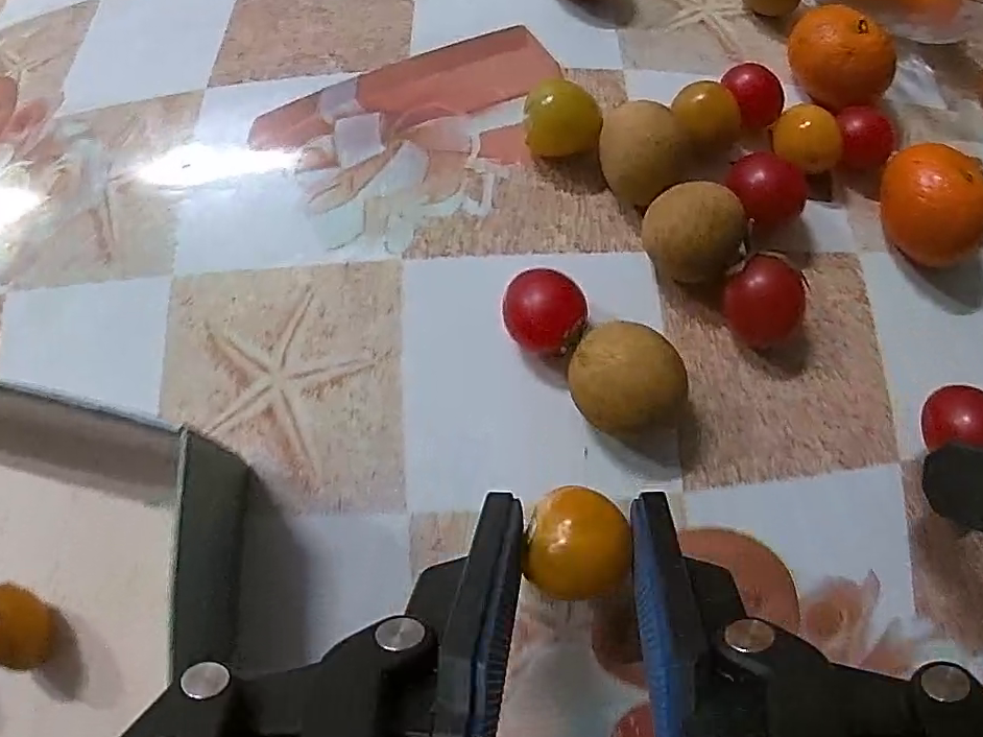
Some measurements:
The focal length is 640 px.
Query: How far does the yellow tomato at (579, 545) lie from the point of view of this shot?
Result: 11.1 centimetres or so.
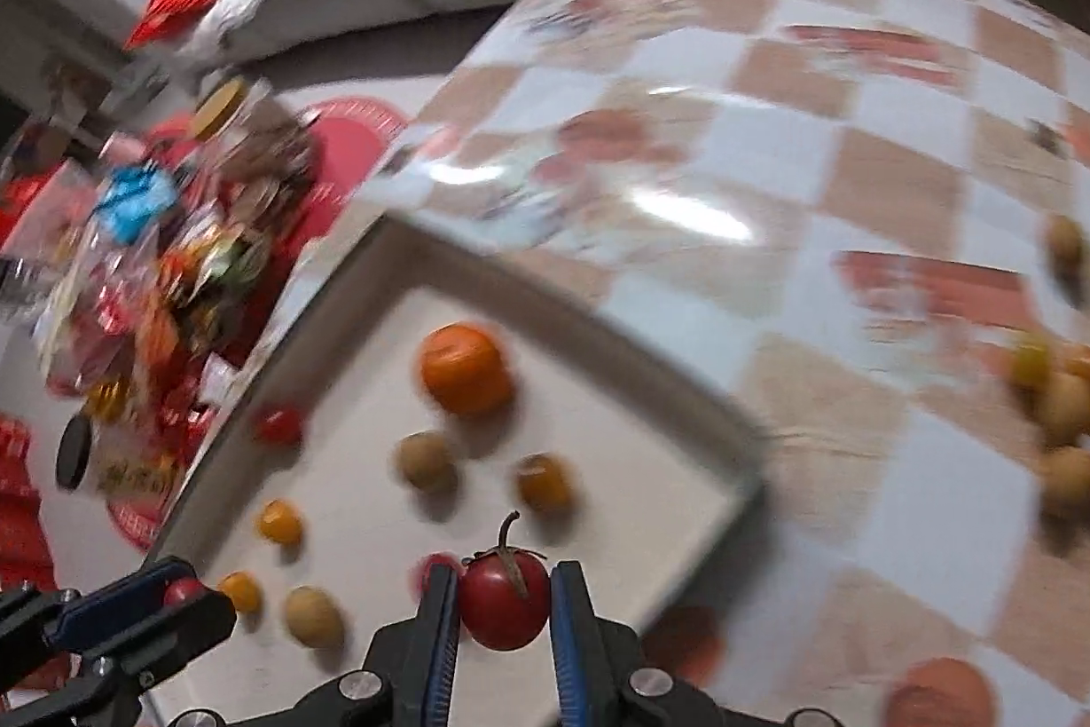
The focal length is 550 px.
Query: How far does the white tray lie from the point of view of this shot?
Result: 19.1 centimetres or so.
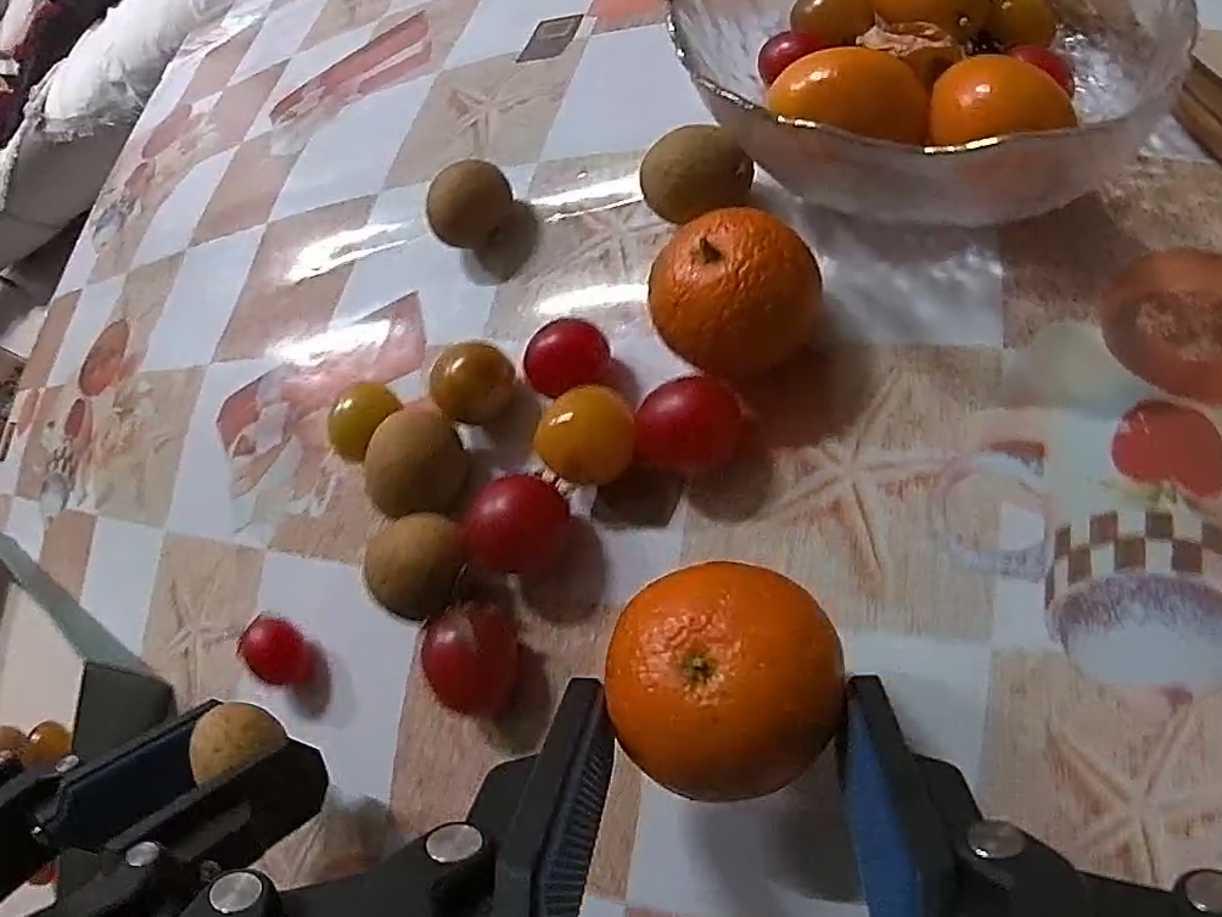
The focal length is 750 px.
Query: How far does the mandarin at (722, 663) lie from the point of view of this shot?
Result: 10.6 centimetres or so.
